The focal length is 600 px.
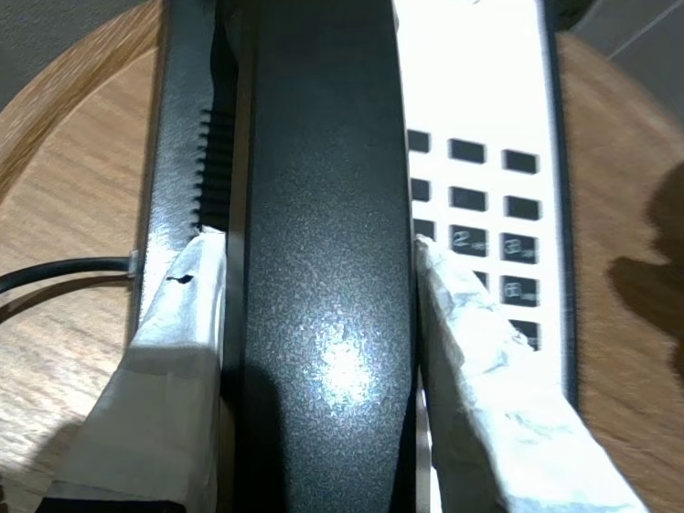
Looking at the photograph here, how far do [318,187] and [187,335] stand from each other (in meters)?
0.042

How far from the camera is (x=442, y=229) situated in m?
0.210

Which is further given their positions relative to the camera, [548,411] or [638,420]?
[638,420]

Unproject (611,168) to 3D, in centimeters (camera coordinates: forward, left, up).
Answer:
(32.5, -13.5, 4.4)

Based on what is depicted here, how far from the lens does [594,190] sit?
31.5 centimetres

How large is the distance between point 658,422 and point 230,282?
0.243 meters

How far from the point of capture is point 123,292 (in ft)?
0.667

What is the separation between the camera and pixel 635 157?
335 mm

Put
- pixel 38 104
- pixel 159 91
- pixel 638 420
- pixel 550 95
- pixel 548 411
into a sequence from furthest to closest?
pixel 638 420, pixel 550 95, pixel 38 104, pixel 159 91, pixel 548 411

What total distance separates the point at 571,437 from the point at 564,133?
0.179m

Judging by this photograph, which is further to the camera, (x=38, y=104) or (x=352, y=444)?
(x=38, y=104)

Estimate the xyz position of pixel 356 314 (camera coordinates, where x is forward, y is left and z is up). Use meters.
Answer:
(0.112, -0.002, -0.011)

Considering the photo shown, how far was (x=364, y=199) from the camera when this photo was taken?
0.401ft

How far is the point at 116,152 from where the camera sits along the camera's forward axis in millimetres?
221

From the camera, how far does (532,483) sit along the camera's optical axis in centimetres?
7.8

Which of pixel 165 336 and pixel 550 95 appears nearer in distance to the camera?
pixel 165 336

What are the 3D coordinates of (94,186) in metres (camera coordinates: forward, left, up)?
(0.213, 0.092, 0.026)

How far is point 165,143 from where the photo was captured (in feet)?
0.587

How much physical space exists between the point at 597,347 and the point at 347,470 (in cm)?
21.2

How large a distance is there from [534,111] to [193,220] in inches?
5.53

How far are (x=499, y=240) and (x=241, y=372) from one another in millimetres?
138

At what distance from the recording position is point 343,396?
4.16 inches

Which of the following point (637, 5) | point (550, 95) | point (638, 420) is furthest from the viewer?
point (637, 5)
